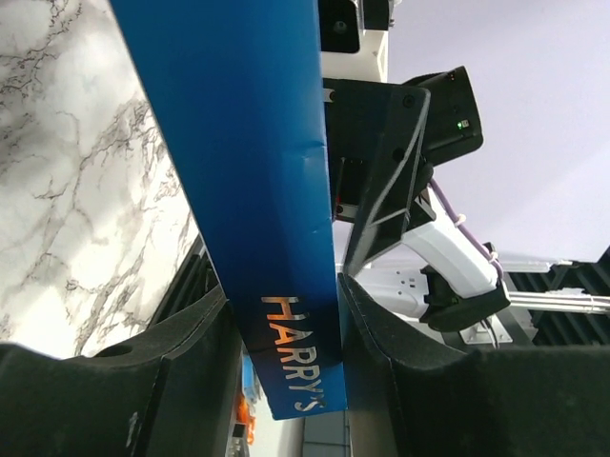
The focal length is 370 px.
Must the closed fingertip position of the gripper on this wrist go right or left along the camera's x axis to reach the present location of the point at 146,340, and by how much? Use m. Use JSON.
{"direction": "left", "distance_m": 0.029}

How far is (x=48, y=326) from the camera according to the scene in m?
0.253

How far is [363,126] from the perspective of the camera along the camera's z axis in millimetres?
241

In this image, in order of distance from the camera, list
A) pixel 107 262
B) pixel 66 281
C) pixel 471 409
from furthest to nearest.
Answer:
pixel 107 262 > pixel 66 281 > pixel 471 409

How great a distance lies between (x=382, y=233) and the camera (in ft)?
0.821

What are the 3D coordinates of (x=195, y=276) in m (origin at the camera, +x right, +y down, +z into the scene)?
(-0.160, 0.062, 0.534)

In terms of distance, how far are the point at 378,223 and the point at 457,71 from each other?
14.2 centimetres

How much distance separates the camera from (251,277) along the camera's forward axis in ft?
0.332

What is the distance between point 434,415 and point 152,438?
0.157ft

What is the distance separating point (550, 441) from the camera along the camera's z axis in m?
0.030

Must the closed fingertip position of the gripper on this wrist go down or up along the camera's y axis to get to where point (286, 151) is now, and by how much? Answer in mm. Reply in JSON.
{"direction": "up", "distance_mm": 36}

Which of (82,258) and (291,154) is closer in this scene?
(291,154)

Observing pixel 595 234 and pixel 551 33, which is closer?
pixel 551 33

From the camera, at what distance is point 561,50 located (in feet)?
2.123

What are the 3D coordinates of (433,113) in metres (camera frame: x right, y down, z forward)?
(0.099, -0.094, 0.292)

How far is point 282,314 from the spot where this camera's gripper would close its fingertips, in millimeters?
38

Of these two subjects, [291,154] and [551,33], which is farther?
[551,33]

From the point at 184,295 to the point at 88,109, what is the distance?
0.910 ft

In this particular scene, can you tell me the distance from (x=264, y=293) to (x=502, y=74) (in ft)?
2.461

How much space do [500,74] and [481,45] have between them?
70 millimetres

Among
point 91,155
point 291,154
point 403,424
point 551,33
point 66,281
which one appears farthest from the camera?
point 551,33

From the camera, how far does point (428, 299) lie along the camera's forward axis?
0.535 m

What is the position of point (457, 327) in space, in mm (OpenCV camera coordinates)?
(219, 137, 542)

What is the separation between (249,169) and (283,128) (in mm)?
12

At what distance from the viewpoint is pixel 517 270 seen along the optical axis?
1.020 metres

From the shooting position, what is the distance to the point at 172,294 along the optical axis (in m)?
0.467

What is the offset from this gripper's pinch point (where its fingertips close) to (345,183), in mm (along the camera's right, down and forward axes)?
(34, -55, 124)
